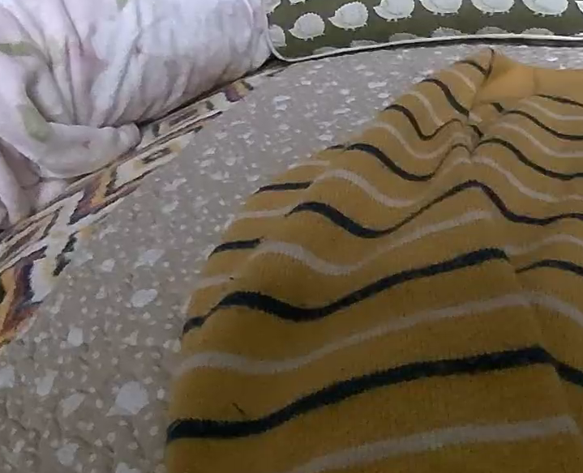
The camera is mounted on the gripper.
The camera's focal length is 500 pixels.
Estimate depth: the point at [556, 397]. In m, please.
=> 0.089 m.
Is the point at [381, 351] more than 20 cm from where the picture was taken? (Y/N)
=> N.
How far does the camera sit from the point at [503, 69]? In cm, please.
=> 32.7 cm.
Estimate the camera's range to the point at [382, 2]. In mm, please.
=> 502 mm.
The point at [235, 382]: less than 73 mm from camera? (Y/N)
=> N.
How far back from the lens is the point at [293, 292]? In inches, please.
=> 6.0 in.
